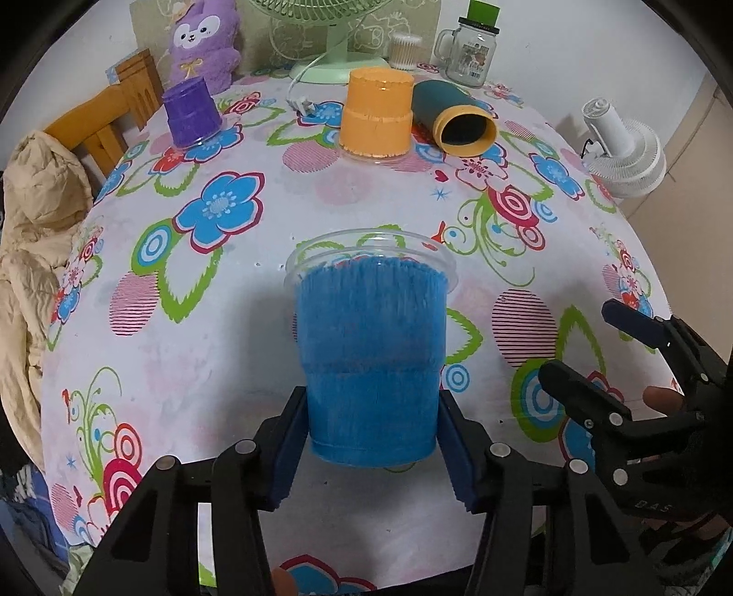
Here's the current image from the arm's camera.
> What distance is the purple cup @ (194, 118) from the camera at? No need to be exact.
around 21 cm
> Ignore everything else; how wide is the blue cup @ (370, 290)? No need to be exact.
around 5 cm
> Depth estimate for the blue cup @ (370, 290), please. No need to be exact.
around 9 cm
